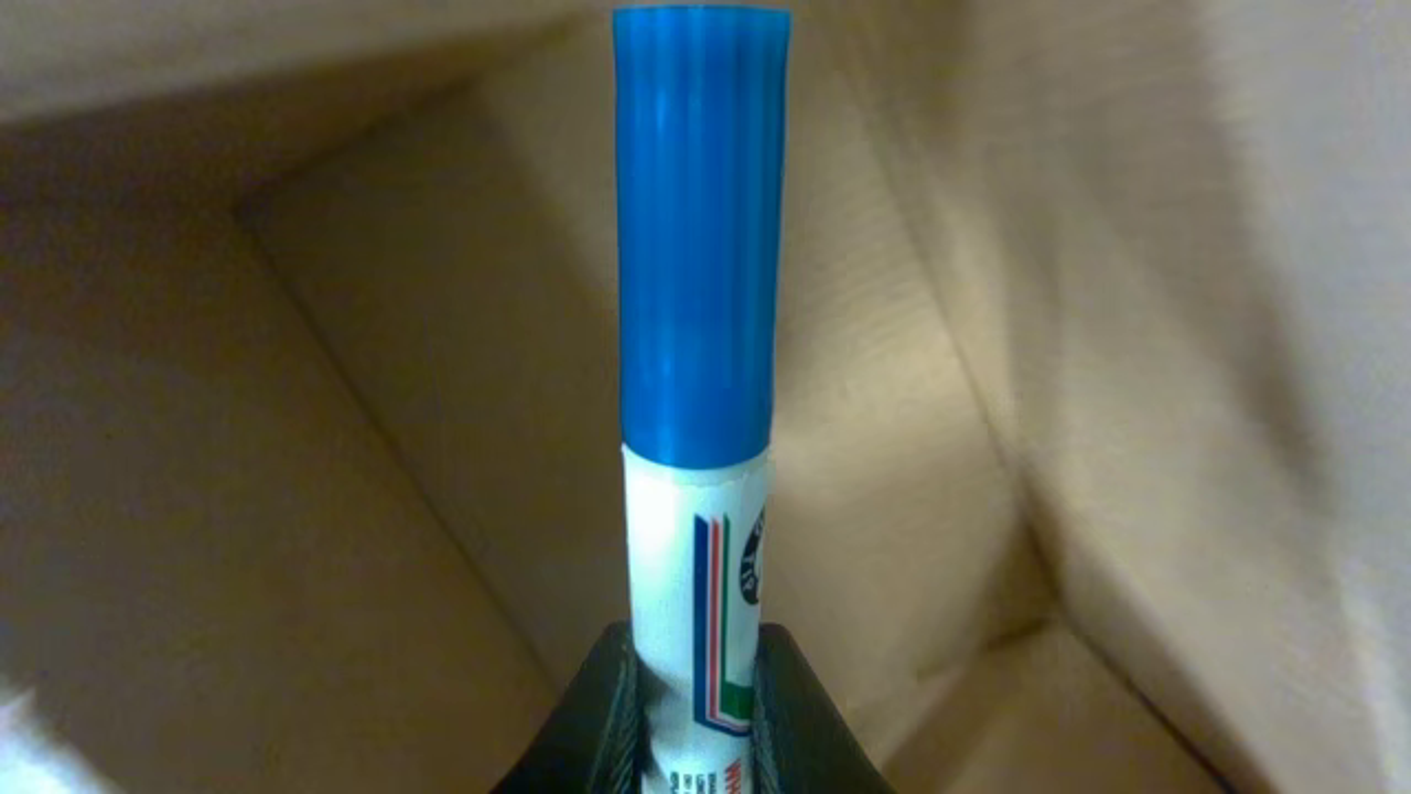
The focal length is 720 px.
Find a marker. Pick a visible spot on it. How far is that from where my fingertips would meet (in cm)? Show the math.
Where the fingertips would meet: at (697, 657), depth ≈ 9.5 cm
Marker: at (702, 54), depth ≈ 5.8 cm
Forward = object depth − fingertip depth = 5.8 − 9.5 = -3.7 cm
Right of the fingertips ≈ 0.0 cm
Down from the fingertips ≈ -6.2 cm
Total distance = √(forward² + right² + down²) = √((-3.7)² + 0.0² + (-6.2)²) = 7.2 cm
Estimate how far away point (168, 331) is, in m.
0.118
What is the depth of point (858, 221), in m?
0.160
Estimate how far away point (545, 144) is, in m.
0.155
